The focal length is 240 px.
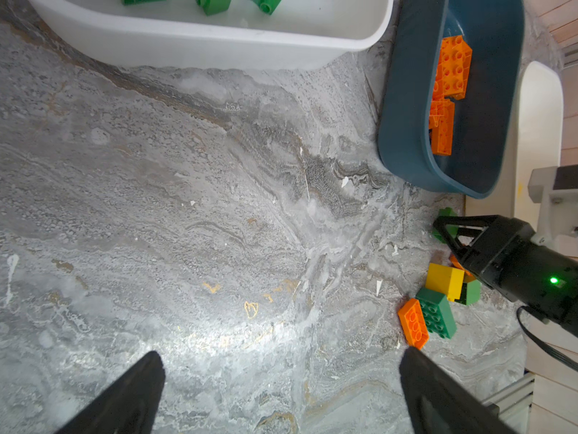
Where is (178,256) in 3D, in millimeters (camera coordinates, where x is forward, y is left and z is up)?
(186, 86, -29)

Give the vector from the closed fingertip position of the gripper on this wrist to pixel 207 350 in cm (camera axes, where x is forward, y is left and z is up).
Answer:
(10.8, 6.5, -5.2)

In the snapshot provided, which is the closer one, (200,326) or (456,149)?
(200,326)

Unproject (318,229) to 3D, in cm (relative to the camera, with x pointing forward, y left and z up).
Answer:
(25.3, -3.0, -1.2)

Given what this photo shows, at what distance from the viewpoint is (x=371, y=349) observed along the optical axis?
0.30 meters

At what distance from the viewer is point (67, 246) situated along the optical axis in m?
0.15

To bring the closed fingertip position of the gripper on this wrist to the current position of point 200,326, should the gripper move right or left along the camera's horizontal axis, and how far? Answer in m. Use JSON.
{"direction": "left", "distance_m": 0.069}

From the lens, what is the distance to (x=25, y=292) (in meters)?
0.14

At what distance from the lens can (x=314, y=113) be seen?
243 mm

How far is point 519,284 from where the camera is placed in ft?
0.83

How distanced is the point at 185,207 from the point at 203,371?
0.13 m

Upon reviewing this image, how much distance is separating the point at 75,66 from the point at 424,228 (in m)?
0.39

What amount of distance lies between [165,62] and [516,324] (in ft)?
2.50

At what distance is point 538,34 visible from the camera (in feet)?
1.65

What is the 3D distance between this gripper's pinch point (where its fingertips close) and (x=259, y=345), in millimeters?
147

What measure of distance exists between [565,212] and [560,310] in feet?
0.33

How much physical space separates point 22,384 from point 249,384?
0.523 feet

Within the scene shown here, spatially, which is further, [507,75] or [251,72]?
[507,75]

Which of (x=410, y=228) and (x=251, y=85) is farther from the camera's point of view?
(x=410, y=228)

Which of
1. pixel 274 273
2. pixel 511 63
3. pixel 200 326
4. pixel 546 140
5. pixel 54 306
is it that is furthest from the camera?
pixel 546 140

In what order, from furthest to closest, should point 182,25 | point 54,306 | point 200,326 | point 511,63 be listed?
point 511,63
point 200,326
point 54,306
point 182,25

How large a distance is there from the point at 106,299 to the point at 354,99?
11.13 inches

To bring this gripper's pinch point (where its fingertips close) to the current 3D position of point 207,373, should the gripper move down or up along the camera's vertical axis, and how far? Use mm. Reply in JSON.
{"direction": "down", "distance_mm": 71}

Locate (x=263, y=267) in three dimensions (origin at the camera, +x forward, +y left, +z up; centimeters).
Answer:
(22.3, 2.5, -4.4)

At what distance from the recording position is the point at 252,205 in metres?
0.21

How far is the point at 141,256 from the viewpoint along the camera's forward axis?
0.568 ft

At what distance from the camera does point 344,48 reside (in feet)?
0.57
